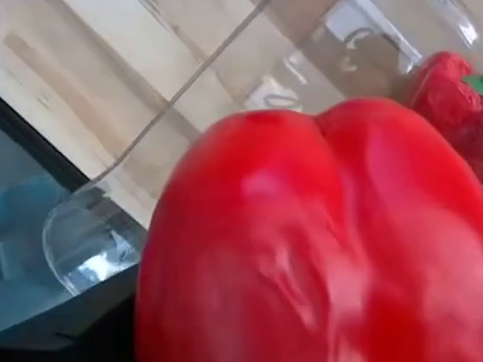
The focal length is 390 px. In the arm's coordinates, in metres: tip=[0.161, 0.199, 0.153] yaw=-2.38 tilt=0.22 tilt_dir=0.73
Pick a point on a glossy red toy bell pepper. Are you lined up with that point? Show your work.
Glossy red toy bell pepper: pixel (337, 252)
Spot straight below the gripper: (364, 137)
Offset right in the image ≈ 0.006 m, after correcting for the viewing angle (in raw pixels, the point is left of the landing spot)
Offset up in the image ≈ 0.023 m, after correcting for the viewing angle (in raw pixels, the point is below the landing spot)
Image right, in the arm's axes = (cos(yaw), sin(yaw)) = (cos(-2.38), sin(-2.38)) = (-0.724, -0.690)
Image up, in the arm's axes = (-sin(yaw), cos(yaw)) = (0.690, -0.724)
Move = offset right × image right + offset up × image up = 0.006 × (-0.724, -0.690) + 0.023 × (0.690, -0.724) = (0.012, -0.021) m
Target = tip + move = (0.161, 0.199) + (0.012, -0.021) = (0.173, 0.178) m
Length of the move = √(0.012² + (-0.021)²) = 0.024 m
Lined up (within 0.02 m)? 0.024 ≥ 0.02, so no
